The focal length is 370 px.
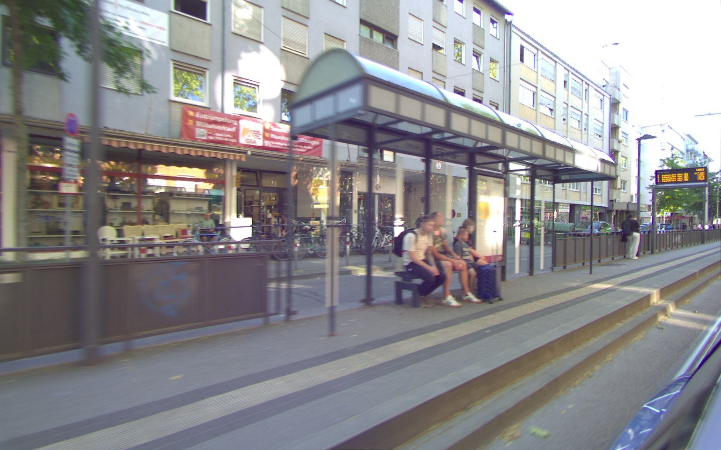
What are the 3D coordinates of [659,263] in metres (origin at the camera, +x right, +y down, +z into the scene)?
(8.67, 1.18, 10.63)

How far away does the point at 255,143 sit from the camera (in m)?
12.5

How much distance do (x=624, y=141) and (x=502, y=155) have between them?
4528 centimetres

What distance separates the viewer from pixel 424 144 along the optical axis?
614 cm

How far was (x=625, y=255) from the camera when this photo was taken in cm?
1343

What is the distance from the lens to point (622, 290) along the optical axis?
629cm

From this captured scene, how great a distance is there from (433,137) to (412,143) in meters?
0.45

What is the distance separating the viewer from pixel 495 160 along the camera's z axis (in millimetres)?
6729

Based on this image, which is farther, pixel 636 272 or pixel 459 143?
pixel 636 272

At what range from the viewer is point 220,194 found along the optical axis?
45.4 ft

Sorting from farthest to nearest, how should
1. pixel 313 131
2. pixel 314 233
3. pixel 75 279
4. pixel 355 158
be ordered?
pixel 355 158 > pixel 314 233 > pixel 313 131 > pixel 75 279

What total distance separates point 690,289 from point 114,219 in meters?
14.9

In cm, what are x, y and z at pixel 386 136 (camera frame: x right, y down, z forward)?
(46, -122, 560)

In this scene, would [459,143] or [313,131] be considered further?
[459,143]

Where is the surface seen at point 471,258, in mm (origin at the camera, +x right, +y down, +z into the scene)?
(1853, 584, 5966)

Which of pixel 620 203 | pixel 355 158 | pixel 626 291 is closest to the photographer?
pixel 626 291

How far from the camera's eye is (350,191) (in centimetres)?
1702

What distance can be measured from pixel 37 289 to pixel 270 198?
16395mm

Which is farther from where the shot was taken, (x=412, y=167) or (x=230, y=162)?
(x=412, y=167)

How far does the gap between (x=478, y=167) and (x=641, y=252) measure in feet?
38.0

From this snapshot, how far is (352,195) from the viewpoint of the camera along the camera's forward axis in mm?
17023

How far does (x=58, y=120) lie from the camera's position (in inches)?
403

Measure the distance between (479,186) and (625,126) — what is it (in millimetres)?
46373
